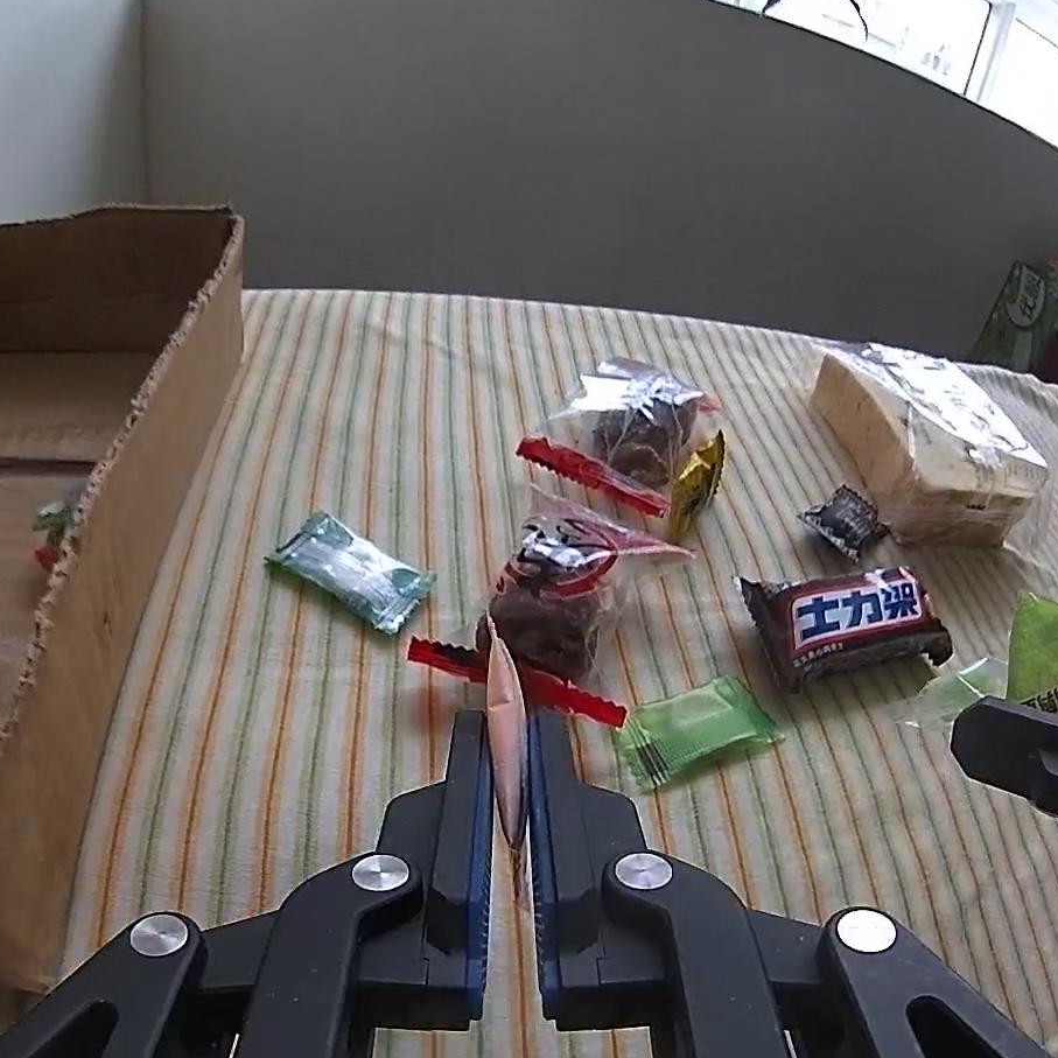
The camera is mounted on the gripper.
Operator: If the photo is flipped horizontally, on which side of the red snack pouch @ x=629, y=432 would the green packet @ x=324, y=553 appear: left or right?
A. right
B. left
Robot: A
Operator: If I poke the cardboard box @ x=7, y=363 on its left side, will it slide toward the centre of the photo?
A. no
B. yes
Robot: B
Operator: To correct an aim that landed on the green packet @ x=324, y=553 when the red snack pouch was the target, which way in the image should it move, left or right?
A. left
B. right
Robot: B
